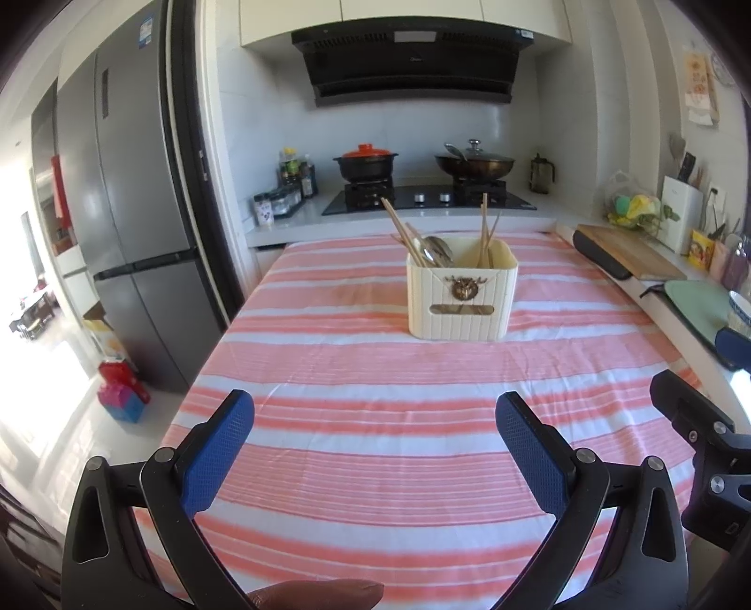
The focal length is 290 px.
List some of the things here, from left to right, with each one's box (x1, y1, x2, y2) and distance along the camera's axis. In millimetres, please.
black gas stove: [322, 180, 536, 215]; 1017 mm
black pot: [334, 153, 397, 183]; 974 mm
metal spoon: [417, 246, 446, 267]; 470 mm
metal spoon: [424, 236, 454, 267]; 470 mm

